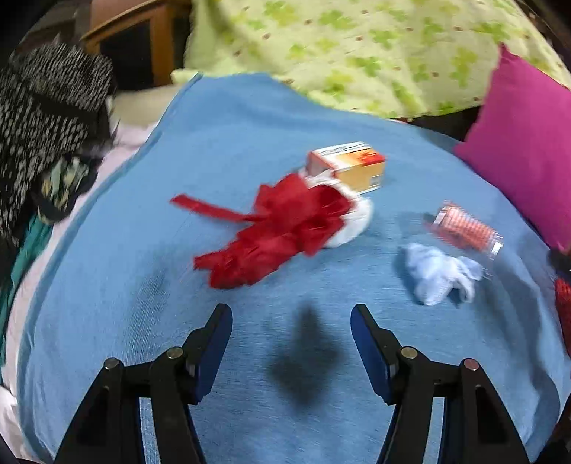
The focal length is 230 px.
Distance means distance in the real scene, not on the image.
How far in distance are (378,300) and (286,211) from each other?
0.329 ft

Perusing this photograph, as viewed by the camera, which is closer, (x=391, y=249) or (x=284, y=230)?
(x=284, y=230)

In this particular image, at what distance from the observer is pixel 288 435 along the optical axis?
0.316ft

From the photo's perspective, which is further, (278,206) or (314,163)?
(314,163)

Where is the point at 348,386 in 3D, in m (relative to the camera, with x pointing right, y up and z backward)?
(0.041, -0.099, -0.119)

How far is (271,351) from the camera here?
0.448ft

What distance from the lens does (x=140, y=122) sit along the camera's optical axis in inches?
17.78

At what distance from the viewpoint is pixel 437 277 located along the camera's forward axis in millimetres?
153

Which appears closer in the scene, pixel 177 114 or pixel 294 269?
pixel 294 269

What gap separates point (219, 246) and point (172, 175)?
6.30 inches

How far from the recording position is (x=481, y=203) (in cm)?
28.0

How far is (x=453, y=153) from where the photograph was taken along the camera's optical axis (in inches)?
17.69

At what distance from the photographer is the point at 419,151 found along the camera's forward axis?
1.263ft

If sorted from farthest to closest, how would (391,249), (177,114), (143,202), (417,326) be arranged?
(177,114), (143,202), (391,249), (417,326)

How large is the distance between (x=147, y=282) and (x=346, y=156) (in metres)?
0.235

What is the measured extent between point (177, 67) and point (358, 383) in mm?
1019

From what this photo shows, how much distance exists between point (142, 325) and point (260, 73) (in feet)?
1.884

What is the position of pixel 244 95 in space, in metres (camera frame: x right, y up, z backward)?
(-0.091, 0.302, -0.434)

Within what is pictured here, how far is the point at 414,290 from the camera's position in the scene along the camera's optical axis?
0.563 ft

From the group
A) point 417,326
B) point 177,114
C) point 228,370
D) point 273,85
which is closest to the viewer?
point 228,370

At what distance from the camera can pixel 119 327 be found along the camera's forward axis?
136mm

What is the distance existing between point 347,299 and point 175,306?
0.133m

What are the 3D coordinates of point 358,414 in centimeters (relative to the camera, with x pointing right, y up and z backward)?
(4.6, -11.4, -10.5)
